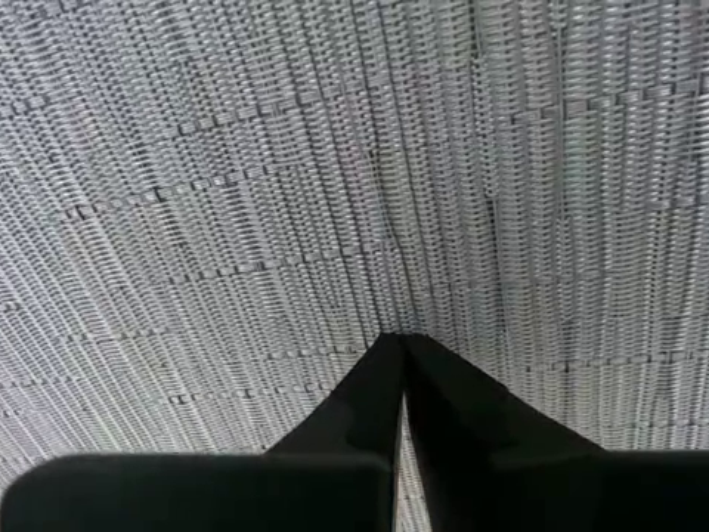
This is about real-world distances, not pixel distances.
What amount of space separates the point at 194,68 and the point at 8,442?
0.136 meters

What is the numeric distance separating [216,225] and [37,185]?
39mm

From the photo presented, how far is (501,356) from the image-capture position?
4.16 inches

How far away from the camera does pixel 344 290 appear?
0.103m

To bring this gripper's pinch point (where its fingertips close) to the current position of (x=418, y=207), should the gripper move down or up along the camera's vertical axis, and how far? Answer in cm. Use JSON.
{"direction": "up", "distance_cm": 3.1}

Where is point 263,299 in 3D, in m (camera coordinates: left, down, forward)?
(0.020, 0.007, 0.107)

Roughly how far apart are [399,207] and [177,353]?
0.068 m

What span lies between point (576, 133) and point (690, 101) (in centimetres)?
1.8

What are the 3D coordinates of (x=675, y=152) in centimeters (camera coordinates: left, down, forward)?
(-5.4, -1.9, 8.0)

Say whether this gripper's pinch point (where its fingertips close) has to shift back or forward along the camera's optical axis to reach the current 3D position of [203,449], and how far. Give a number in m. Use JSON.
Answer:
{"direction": "forward", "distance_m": 0.027}

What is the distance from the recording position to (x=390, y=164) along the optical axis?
0.287 feet

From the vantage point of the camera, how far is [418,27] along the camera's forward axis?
0.076m

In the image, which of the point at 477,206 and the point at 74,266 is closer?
the point at 477,206

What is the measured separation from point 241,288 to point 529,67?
0.071 metres

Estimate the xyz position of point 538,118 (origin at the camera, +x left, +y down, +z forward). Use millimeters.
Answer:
(-31, -25, 80)

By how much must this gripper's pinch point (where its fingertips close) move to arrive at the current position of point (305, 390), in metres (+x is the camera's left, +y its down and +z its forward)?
(0.024, 0.011, 0.010)

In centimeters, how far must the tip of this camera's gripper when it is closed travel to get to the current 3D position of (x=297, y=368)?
2.6

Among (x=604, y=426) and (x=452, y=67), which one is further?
(x=604, y=426)

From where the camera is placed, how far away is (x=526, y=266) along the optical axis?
0.094 metres

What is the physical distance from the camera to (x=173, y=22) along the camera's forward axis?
8.0cm

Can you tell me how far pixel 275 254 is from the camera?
0.329ft

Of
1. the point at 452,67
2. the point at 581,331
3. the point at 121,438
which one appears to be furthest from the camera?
the point at 121,438

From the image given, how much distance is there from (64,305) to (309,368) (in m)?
0.062

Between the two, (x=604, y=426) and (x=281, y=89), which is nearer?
(x=281, y=89)

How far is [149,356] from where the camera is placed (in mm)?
121

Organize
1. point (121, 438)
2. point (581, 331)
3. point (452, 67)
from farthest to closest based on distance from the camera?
point (121, 438)
point (581, 331)
point (452, 67)

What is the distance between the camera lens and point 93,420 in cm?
13.6
